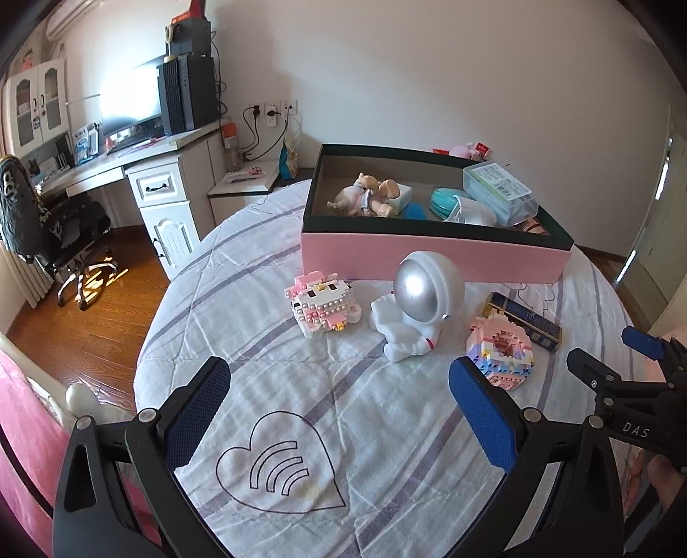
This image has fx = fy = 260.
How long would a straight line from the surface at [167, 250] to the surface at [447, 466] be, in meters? I'd say 1.302 m.
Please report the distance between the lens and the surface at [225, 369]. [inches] 4.0 in.
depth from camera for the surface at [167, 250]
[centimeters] Around 105.6 cm.
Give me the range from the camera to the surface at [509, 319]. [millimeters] 178 mm.
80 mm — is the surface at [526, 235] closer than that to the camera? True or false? false
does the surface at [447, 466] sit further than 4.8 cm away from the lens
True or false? true
